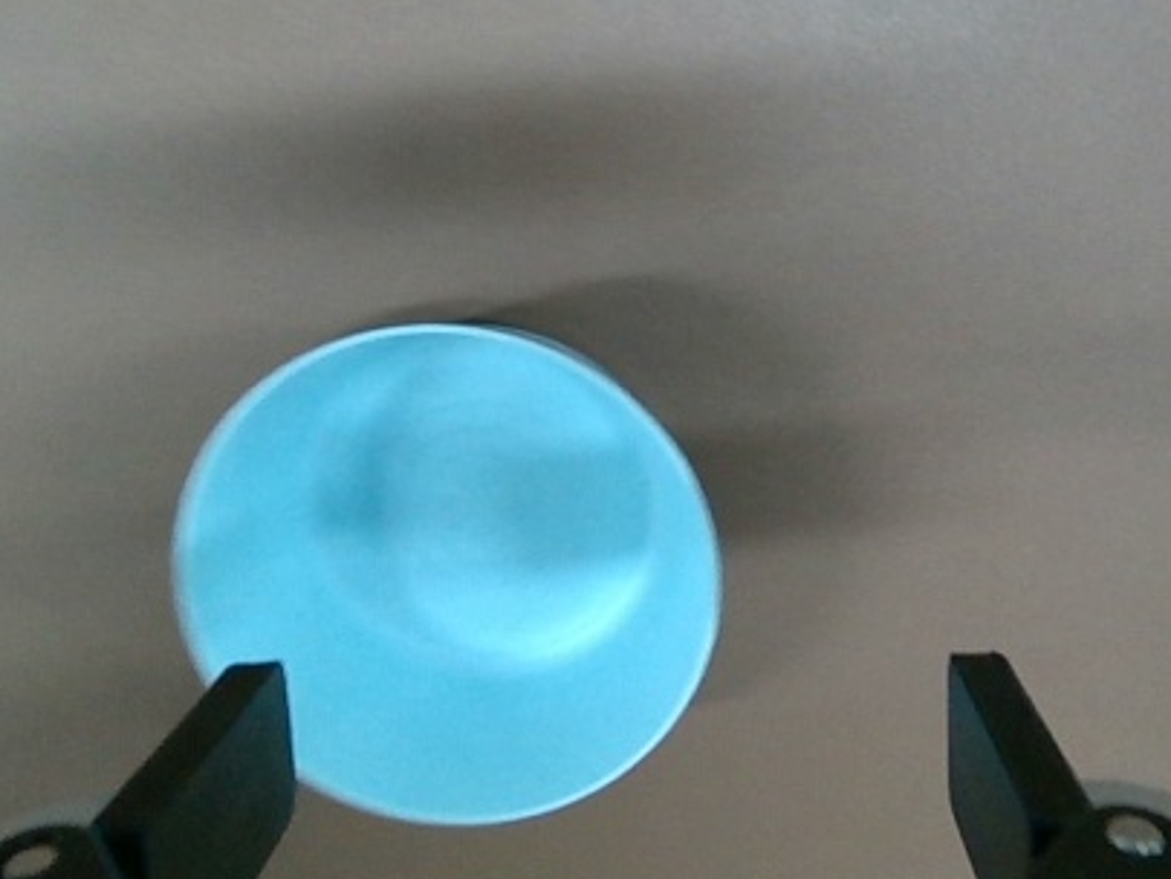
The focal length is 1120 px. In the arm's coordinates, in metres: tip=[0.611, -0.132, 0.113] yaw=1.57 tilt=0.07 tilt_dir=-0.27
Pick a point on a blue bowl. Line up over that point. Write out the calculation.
Blue bowl: pixel (449, 579)
Going straight down, the gripper lands at: (659, 409)
Gap right in the picture ≈ -0.058 m
Gap up in the picture ≈ -0.047 m
Picture right, in the arm's axes = (cos(yaw), sin(yaw)) = (cos(1.57), sin(1.57)) = (0.001, 1.000)
Picture up, in the arm's axes = (-sin(yaw), cos(yaw)) = (-1.000, 0.001)
Move = gap right × picture right + gap up × picture up = -0.058 × (0.001, 1.000) + (-0.047) × (-1.000, 0.001) = (0.047, -0.058) m
Target = tip + move = (0.611, -0.132) + (0.047, -0.058) = (0.658, -0.190) m
Length of the move = √(0.047² + (-0.058)²) = 0.075 m
Lined up already (within 0.02 m)? 0.075 ≥ 0.02, so no
